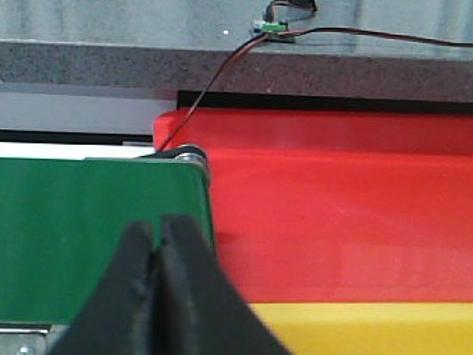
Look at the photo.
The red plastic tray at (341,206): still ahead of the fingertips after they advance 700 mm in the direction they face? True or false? false
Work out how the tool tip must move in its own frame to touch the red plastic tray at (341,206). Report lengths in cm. right by 13.7 cm, down by 19.7 cm, forward by 35.8 cm
